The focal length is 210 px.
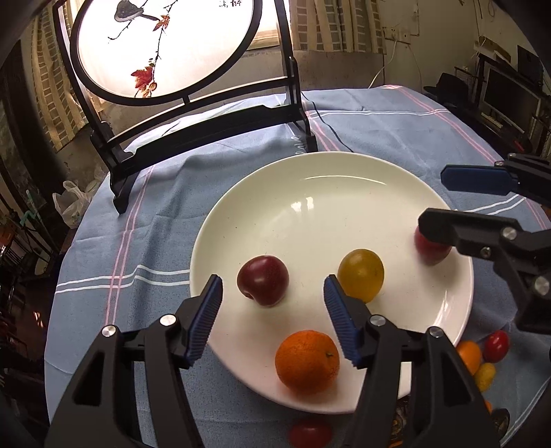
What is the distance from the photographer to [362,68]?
766 mm

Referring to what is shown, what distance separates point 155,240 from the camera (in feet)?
0.742

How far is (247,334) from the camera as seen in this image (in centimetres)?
14.9

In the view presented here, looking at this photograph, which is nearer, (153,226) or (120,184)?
(153,226)

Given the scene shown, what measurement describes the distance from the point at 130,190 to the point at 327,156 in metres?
0.346

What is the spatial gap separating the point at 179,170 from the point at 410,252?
34.8 cm

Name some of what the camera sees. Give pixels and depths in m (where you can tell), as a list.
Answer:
- dark red plum (262, 285): 0.147 m
- yellow fruit (361, 275): 0.136 m
- white plate (344, 193): 0.227 m
- black-framed round bird screen (165, 48)

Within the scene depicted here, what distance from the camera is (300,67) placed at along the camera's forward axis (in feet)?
2.579

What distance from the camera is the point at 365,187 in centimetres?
22.4

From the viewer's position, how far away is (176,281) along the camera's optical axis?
0.200 metres

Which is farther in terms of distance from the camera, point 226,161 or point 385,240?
point 226,161

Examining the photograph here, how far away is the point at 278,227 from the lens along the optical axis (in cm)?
21.5

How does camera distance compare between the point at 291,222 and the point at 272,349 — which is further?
the point at 291,222

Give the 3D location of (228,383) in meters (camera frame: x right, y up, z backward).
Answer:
(-0.034, -0.123, -0.131)

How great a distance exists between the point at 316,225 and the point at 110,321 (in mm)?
258

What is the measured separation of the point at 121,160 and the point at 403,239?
0.456 meters

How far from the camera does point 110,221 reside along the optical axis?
0.930ft

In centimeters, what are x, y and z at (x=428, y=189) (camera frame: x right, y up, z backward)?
(16.8, 4.0, -18.0)
